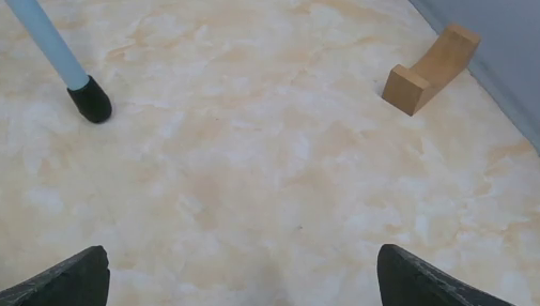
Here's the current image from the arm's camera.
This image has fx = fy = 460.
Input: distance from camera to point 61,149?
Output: The depth is 27.5 centimetres.
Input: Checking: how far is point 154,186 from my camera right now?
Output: About 26.2 centimetres.
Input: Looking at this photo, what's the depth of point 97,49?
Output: Around 33.6 centimetres.
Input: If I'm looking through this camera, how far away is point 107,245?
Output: I'd estimate 23.6 centimetres.
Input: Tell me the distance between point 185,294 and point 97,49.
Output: Estimated: 20.1 centimetres.
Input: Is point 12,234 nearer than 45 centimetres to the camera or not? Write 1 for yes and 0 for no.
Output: 1
